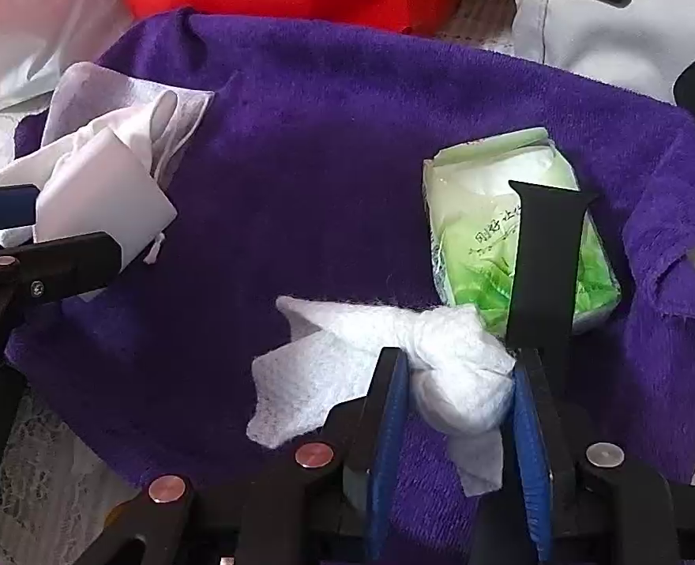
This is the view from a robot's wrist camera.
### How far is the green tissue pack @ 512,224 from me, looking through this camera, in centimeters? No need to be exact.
Estimated at 16 cm.

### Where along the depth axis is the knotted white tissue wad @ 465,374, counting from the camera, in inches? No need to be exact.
It's 4 in away.

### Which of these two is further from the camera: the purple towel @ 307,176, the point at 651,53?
That's the purple towel @ 307,176.

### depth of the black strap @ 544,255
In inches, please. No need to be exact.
The camera is 6 in from the black strap @ 544,255.

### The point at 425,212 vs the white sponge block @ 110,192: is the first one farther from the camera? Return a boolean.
True

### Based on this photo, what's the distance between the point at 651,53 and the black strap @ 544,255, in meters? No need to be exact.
Estimated: 0.10 m.

